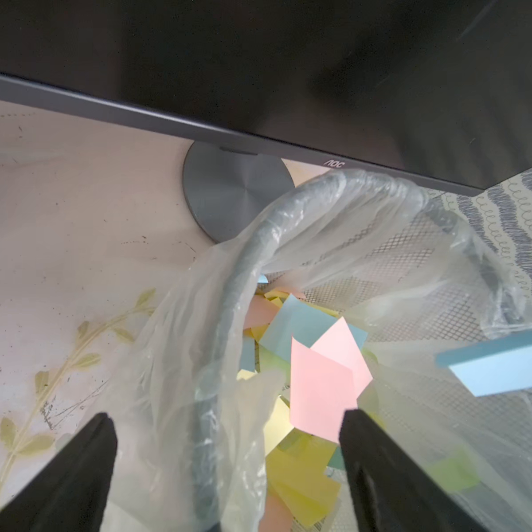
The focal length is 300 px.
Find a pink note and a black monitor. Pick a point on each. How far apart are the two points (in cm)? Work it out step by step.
Pink note: at (324, 394), depth: about 20.6 cm
Black monitor: at (440, 93), depth: about 23.0 cm
Gap across the image: about 22.9 cm
Depth gap = 23.0 - 20.6 = 2.4 cm
Straight-line distance = sqrt(gap across the image^2 + depth gap^2) = sqrt(22.9^2 + 2.4^2) = 23.0 cm
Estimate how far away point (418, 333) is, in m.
0.230
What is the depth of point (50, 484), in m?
0.066
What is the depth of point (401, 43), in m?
0.183
